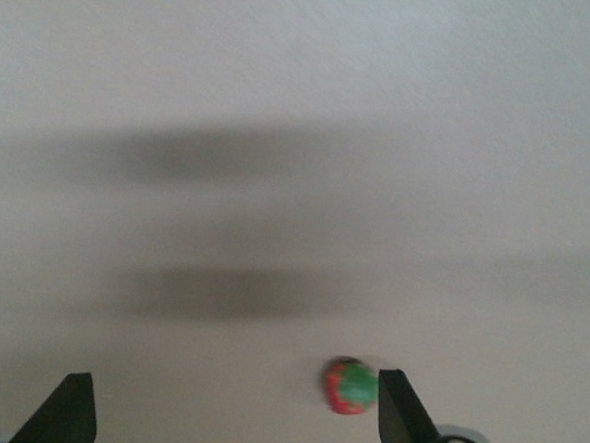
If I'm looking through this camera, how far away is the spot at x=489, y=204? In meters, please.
0.287 meters, roughly.
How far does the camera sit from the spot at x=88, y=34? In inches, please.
It's roughly 10.2 inches from the lens.
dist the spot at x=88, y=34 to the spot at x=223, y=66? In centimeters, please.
It comes to 7.8 centimeters.
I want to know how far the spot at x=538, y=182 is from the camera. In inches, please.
Maybe 11.1 inches.
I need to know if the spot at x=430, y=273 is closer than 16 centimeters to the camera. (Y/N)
N
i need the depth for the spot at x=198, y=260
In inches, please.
The depth is 11.8 inches.
